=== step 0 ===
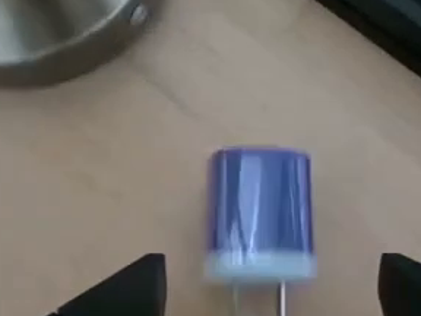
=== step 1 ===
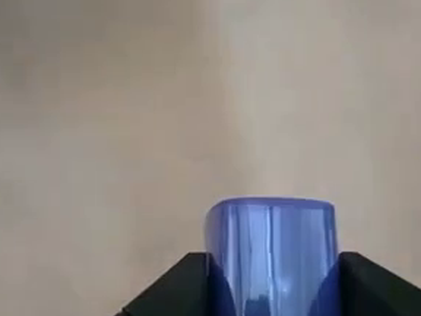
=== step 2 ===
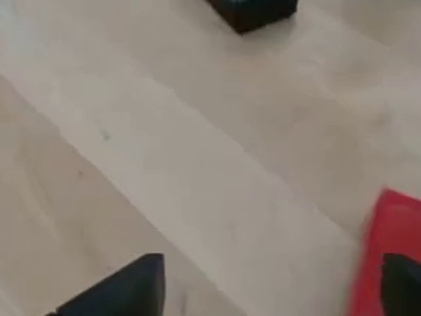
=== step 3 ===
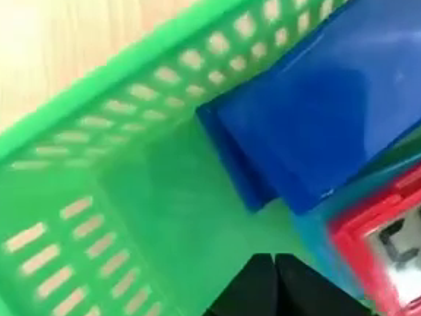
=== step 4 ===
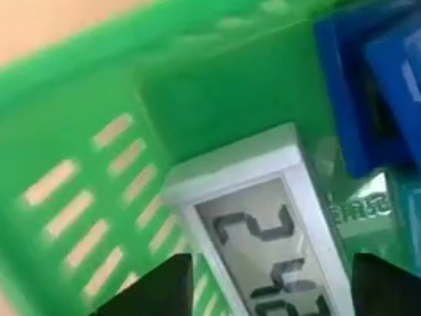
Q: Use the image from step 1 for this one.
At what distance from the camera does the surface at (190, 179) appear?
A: 0.172 m
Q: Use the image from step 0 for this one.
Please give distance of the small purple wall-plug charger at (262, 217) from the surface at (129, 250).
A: 0.047 m
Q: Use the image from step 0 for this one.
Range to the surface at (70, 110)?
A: 0.160 m
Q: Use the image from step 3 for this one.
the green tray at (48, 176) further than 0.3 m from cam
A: nope
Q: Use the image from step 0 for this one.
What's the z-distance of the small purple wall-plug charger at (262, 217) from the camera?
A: 0.121 m
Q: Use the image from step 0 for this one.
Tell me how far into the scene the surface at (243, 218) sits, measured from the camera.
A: 0.121 m
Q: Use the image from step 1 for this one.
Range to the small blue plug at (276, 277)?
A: 0.096 m
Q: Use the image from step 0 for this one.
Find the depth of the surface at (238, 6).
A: 0.177 m
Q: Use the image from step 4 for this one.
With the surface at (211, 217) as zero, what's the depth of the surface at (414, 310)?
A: -0.034 m
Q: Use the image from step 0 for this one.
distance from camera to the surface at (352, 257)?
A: 0.147 m
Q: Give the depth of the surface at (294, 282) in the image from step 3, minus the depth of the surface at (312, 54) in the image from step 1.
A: -0.107 m
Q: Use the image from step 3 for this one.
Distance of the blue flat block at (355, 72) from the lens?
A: 0.112 m
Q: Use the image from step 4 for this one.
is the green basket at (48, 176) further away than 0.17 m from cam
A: nope
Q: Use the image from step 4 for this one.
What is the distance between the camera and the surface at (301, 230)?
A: 0.106 m
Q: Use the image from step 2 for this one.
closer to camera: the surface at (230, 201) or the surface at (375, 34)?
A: the surface at (230, 201)
